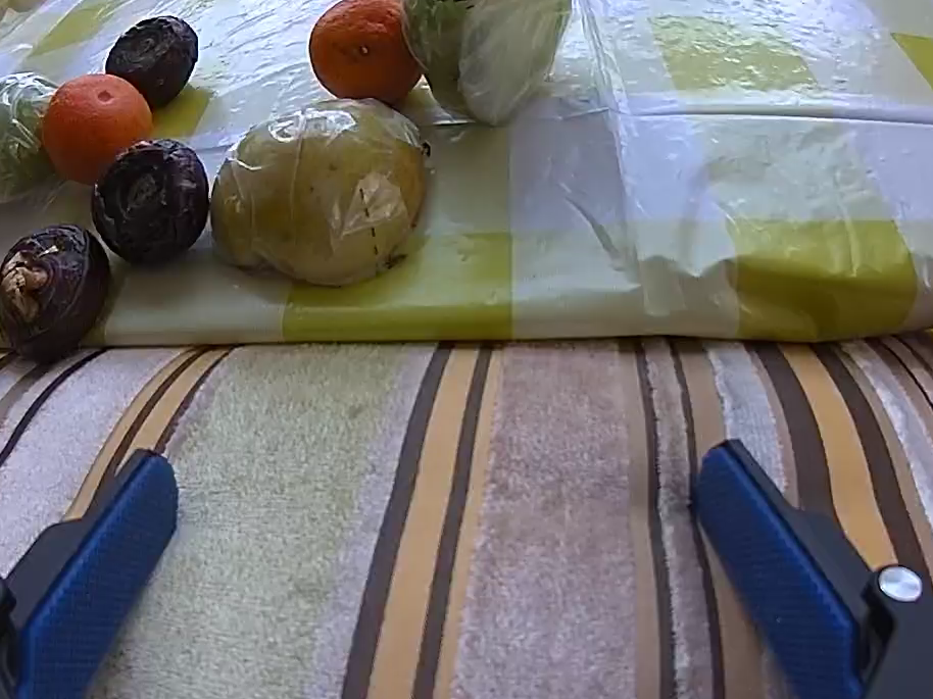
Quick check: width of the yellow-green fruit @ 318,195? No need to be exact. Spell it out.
six centimetres

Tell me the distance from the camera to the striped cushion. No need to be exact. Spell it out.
eight centimetres

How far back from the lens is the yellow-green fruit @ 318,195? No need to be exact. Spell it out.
fifteen centimetres

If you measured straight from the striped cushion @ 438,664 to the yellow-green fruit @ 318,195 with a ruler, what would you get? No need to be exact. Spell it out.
eleven centimetres

